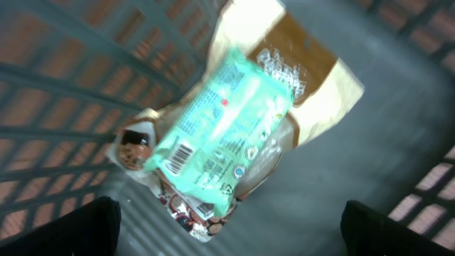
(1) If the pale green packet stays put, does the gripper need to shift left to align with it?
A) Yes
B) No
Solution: A
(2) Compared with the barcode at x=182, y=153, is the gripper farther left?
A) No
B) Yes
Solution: A
